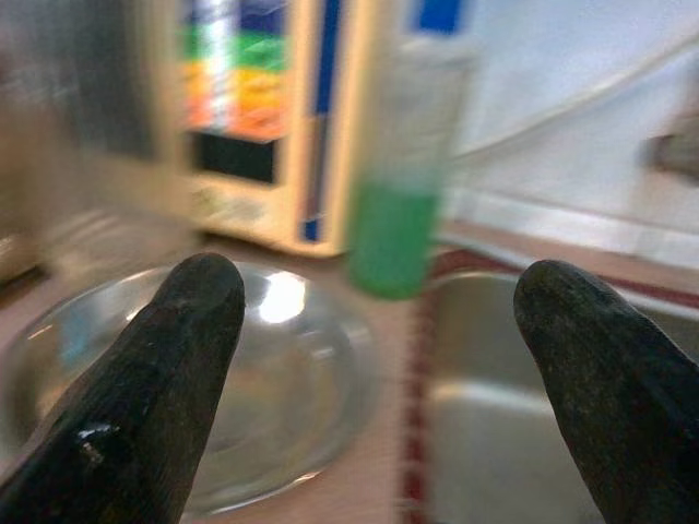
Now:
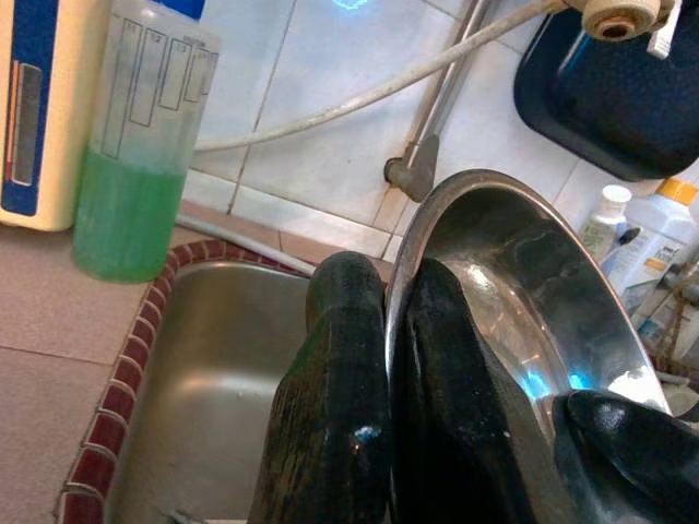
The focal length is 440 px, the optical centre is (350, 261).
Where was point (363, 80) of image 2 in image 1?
[616, 52]
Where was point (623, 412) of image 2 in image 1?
out of view
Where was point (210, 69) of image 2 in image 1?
[465, 84]
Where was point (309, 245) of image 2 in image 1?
[552, 246]
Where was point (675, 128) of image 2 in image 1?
out of view
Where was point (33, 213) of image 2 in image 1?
[322, 242]
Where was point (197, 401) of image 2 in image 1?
[451, 409]
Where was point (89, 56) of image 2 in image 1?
[362, 98]
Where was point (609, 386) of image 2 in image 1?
out of view
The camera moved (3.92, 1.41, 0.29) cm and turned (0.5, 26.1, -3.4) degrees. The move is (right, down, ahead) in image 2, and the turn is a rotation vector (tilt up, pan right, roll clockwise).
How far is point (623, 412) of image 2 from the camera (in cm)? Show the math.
Same point in image 1: out of view, so can't triangulate
Depth by eye ~ 17.9 cm
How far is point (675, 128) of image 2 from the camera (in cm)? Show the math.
Same point in image 1: out of view, so can't triangulate
Depth by eye ~ 49.8 cm
